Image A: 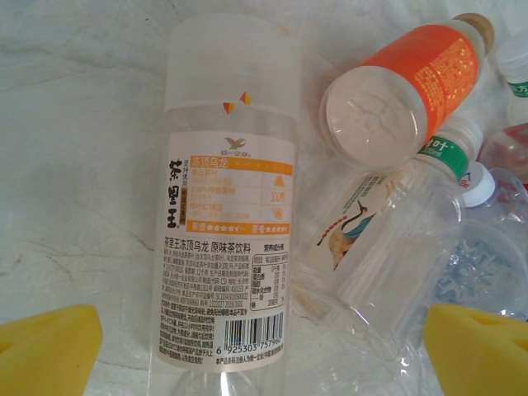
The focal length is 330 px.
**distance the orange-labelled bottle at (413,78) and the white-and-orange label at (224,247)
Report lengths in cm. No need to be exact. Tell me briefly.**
About 12 cm.

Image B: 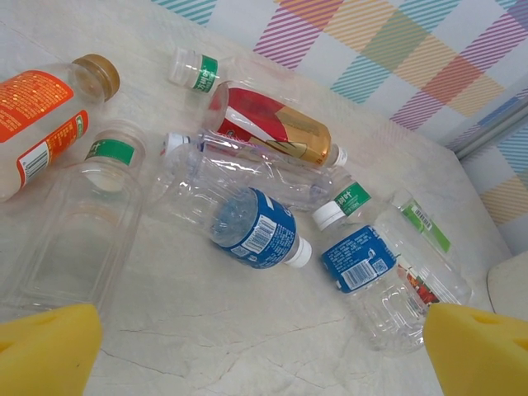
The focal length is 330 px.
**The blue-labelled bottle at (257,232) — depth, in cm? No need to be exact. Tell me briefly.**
26 cm, roughly.

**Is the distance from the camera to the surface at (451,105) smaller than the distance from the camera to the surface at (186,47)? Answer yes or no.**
No.

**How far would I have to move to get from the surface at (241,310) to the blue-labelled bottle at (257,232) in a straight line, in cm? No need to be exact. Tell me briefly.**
Just about 7 cm.

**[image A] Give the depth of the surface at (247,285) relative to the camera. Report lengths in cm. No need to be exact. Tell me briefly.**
Depth: 11 cm.

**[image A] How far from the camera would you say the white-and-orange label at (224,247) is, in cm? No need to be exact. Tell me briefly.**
I'd estimate 11 cm.

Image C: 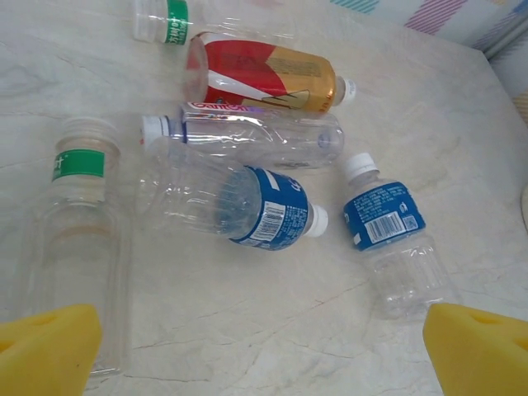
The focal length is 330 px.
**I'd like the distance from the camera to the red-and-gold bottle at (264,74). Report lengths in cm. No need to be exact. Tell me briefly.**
I'd say 28 cm.

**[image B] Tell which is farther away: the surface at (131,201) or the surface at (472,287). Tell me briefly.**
That would be the surface at (472,287).

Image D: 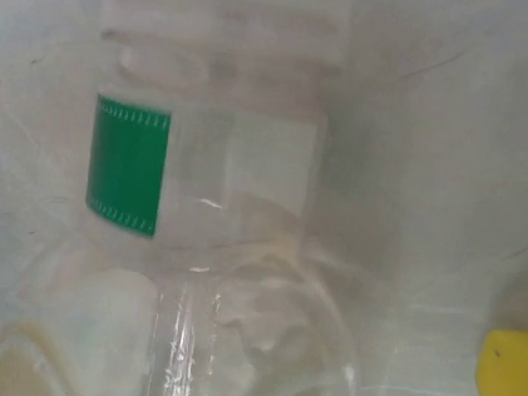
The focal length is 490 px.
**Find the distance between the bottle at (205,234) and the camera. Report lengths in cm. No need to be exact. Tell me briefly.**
Around 12 cm.

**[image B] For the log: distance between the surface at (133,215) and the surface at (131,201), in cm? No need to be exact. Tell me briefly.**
Just about 1 cm.

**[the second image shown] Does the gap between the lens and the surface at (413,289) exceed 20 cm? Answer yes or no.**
Yes.

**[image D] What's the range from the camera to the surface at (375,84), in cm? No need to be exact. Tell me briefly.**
10 cm, roughly.

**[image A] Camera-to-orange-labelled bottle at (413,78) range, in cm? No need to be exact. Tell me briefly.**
15 cm from the camera.

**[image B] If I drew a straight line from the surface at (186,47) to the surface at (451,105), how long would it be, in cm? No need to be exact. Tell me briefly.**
Close to 58 cm.

